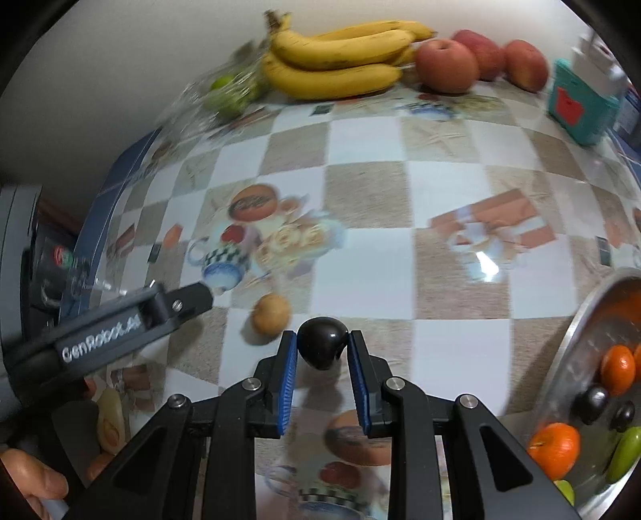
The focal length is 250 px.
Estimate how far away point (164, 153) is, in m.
0.32
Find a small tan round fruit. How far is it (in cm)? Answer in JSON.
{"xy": [272, 311], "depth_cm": 14.8}
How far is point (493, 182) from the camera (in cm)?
14.6
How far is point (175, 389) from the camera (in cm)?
17.2
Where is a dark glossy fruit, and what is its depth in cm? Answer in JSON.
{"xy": [321, 338], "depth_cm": 11.2}
